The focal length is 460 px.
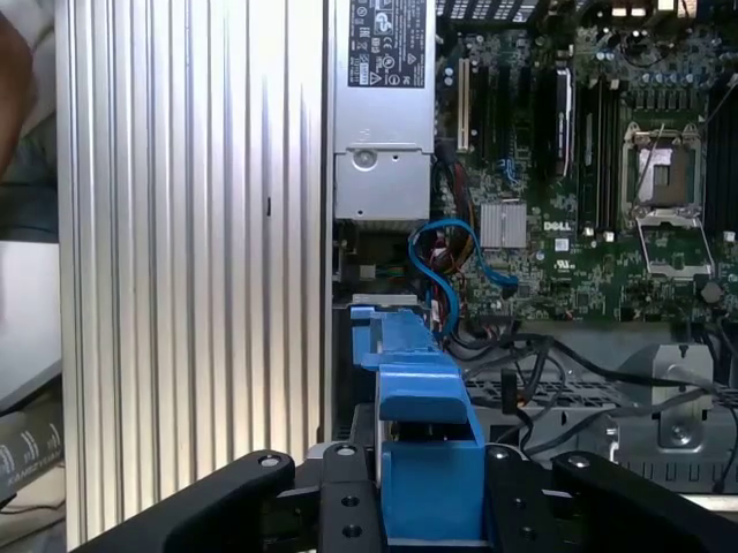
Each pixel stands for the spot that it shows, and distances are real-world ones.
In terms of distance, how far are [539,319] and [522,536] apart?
0.395m

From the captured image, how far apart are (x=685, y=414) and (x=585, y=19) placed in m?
0.363

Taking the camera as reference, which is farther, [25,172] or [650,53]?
[25,172]

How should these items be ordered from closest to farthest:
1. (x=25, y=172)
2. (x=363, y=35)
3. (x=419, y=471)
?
(x=419, y=471) < (x=363, y=35) < (x=25, y=172)

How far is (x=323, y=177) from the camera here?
29.5 centimetres

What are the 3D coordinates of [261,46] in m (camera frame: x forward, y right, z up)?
(0.462, -0.109, 0.241)

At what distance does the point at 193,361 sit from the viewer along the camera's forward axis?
470 mm

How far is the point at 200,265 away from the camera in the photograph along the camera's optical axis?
466 millimetres

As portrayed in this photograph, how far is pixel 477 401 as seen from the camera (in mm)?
375

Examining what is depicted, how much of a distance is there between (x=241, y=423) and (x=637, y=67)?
0.516 metres

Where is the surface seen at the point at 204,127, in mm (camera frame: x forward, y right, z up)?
(463, -166, 159)

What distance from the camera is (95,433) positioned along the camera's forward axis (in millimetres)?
471

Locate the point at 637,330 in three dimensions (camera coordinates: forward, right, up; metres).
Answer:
(0.459, 0.273, -0.048)

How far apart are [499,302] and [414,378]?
0.354 meters

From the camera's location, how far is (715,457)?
0.370 m

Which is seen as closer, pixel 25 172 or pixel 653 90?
pixel 653 90

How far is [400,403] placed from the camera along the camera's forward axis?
0.105 meters

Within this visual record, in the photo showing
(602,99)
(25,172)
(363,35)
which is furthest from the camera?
(25,172)

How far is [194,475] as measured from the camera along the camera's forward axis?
1.540 feet

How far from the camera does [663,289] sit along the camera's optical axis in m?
0.445

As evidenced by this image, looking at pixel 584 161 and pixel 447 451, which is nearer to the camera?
pixel 447 451

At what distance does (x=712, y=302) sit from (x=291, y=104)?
1.510ft

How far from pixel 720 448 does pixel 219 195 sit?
1.651ft
